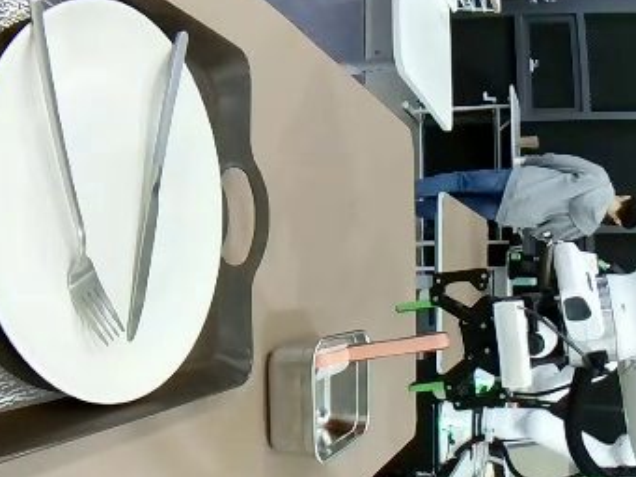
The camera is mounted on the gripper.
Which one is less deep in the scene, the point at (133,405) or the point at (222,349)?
The point at (133,405)
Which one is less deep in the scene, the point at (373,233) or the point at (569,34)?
The point at (373,233)
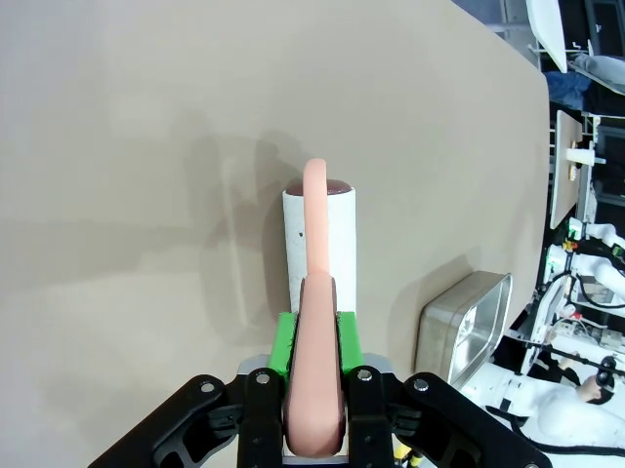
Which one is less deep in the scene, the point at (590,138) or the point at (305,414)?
The point at (305,414)
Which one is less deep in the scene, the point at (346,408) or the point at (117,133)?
The point at (346,408)
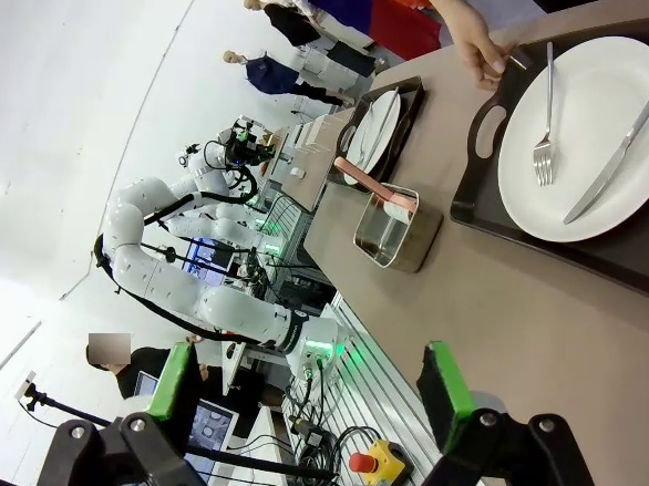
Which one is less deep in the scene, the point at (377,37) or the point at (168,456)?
The point at (168,456)
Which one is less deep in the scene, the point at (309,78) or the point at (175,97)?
The point at (175,97)
